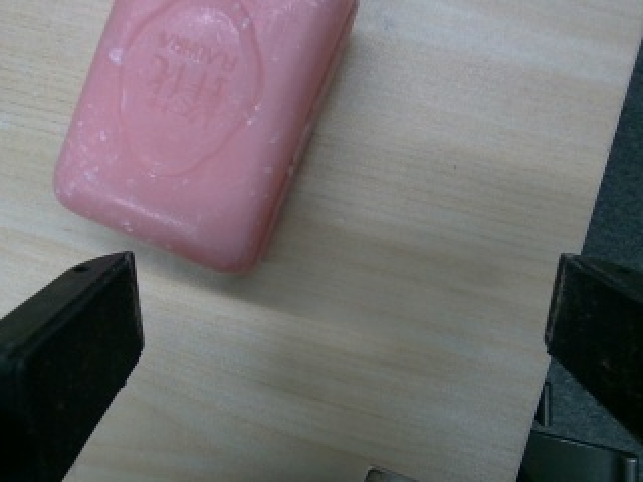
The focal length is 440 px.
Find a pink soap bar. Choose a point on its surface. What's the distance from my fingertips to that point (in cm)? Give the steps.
Where the fingertips would meet: at (339, 266), depth ≈ 11.2 cm
Pink soap bar: at (211, 69), depth ≈ 10.0 cm
Ahead = object depth - fingertip depth = 10.0 - 11.2 = -1.2 cm
Right of the fingertips ≈ -3.0 cm
Down from the fingertips ≈ -4.6 cm
Total distance = √(ahead² + right² + down²) = √((-1.2)² + (-3.0)² + (-4.6)²) = 5.6 cm
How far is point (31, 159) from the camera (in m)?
0.136
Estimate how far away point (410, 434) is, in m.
0.129
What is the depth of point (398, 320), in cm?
12.8
